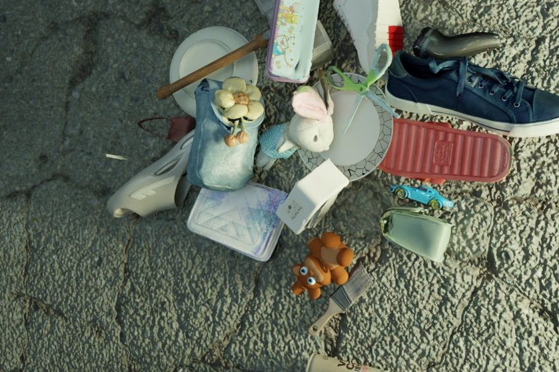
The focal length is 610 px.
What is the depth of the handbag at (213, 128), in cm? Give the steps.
Edges: (222, 82), (204, 188)
Physical size across the view ≈ 18.2 cm
Size in the image = √((222 − 204)² + (188 − 82)²) = 108 px
Distance from the camera = focal length × physical size ÷ size in the image = 610 × 18.2 ÷ 108 = 102.8 cm
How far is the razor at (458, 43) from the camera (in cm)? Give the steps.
Edges: (415, 40), (500, 46)
Physical size across the view ≈ 14.3 cm
Size in the image = √((500 − 415)² + (46 − 40)²) = 85 px
Distance from the camera = focal length × physical size ÷ size in the image = 610 × 14.3 ÷ 85 = 102.6 cm
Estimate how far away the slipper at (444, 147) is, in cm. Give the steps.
Edges: (389, 143), (510, 167)
Physical size across the view ≈ 20.1 cm
Size in the image = √((510 − 389)² + (167 − 143)²) = 123 px
Distance from the camera = focal length × physical size ÷ size in the image = 610 × 20.1 ÷ 123 = 99.7 cm
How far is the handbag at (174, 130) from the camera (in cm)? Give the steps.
Edges: (137, 125), (195, 123)
Physical size across the view ≈ 11.1 cm
Size in the image = √((195 − 137)² + (125 − 123)²) = 58 px
Distance from the camera = focal length × physical size ÷ size in the image = 610 × 11.1 ÷ 58 = 116.7 cm
